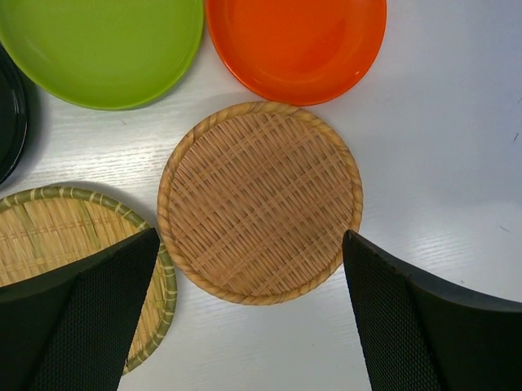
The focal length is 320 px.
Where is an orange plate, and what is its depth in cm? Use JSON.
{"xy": [299, 52], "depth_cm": 27.2}
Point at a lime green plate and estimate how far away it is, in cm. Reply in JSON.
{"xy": [108, 54], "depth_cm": 25.0}
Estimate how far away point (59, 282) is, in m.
0.082
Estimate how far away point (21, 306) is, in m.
0.065
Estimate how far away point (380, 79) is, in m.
0.292
